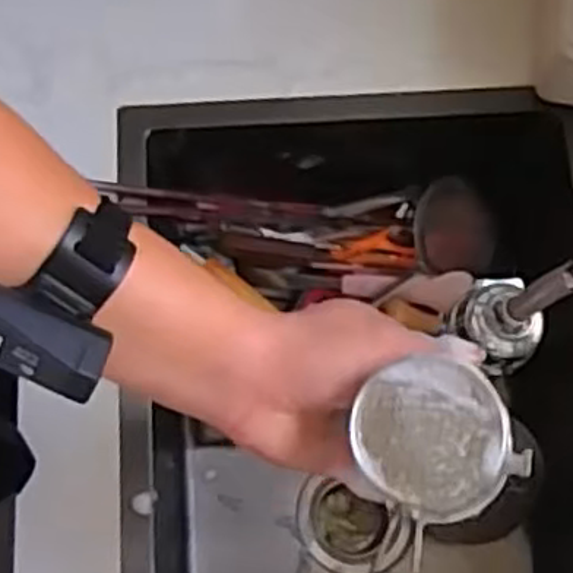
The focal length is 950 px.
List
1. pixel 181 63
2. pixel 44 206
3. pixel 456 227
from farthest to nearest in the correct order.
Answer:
pixel 456 227, pixel 181 63, pixel 44 206

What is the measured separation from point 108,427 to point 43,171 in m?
0.30

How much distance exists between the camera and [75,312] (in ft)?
1.46

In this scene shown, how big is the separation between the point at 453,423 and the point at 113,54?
0.49 m

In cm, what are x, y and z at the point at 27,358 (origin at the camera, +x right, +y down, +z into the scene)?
(-11.7, 3.3, 42.2)

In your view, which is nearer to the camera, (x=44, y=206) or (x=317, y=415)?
(x=44, y=206)

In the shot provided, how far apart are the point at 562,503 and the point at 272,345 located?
0.58m

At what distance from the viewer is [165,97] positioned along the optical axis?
0.81m

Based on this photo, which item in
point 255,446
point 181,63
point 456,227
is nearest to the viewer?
point 255,446

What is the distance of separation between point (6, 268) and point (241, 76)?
42.7cm

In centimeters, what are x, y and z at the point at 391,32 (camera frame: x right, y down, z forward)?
(9.2, -22.4, 83.6)

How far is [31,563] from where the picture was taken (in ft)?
2.30

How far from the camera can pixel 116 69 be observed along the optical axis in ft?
2.63

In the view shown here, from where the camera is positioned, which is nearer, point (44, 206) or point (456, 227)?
point (44, 206)

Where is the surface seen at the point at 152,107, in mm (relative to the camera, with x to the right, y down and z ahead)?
(-116, -155, 809)

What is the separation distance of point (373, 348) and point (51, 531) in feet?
1.12

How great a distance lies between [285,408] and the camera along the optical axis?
0.50m

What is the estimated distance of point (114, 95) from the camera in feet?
2.64

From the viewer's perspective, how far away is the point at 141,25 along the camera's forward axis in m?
0.80

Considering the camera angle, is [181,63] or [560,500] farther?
[560,500]

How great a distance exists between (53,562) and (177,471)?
8.43 inches

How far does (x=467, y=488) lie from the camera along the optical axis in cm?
45.7

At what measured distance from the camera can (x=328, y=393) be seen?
0.49 m
